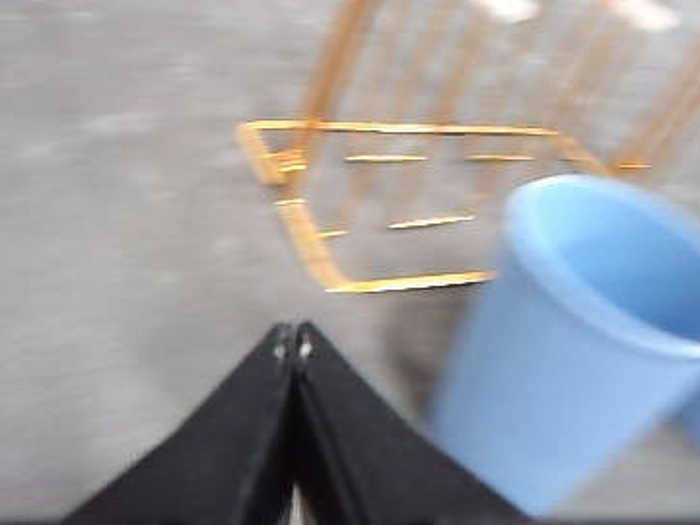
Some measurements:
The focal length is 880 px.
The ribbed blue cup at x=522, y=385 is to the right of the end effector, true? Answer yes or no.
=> Yes.
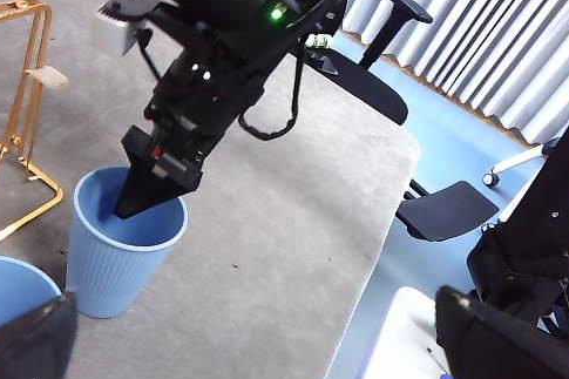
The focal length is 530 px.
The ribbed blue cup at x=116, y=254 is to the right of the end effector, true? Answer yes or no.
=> No.
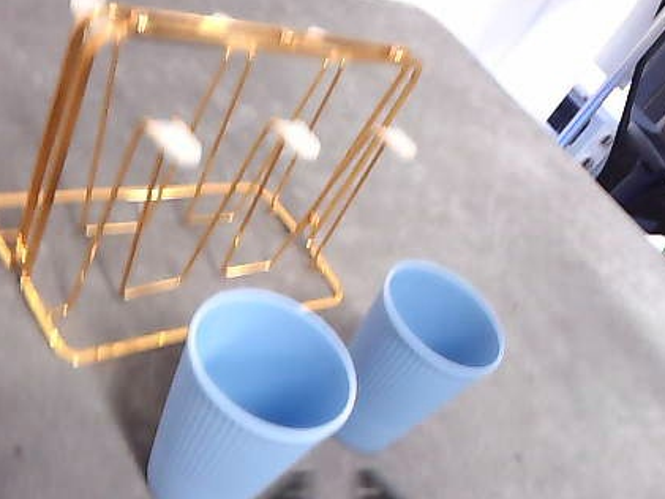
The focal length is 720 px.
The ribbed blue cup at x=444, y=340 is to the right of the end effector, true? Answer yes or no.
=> Yes.
